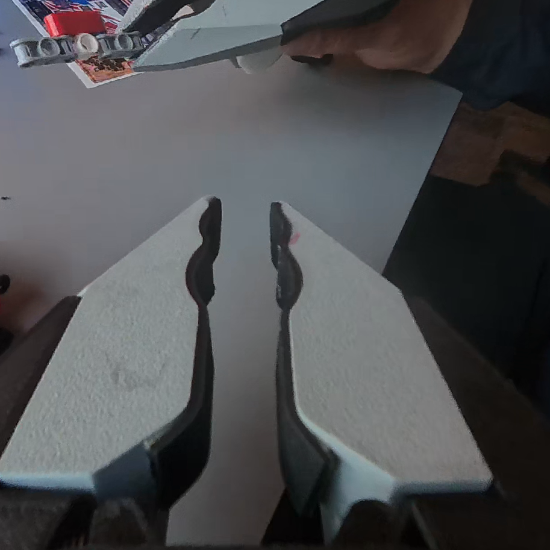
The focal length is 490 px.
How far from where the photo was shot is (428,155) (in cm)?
26.5

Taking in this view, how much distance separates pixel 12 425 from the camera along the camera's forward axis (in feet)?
0.23

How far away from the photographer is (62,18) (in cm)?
17.1

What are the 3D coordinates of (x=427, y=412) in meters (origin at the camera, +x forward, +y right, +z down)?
(0.075, 0.022, 0.020)

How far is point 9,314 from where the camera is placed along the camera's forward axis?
0.18 m

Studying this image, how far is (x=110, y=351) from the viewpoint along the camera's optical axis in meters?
0.08

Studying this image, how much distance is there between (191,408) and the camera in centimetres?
7.4

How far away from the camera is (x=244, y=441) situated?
162mm

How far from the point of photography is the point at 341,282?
10.0 centimetres

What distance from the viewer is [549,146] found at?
132.9cm
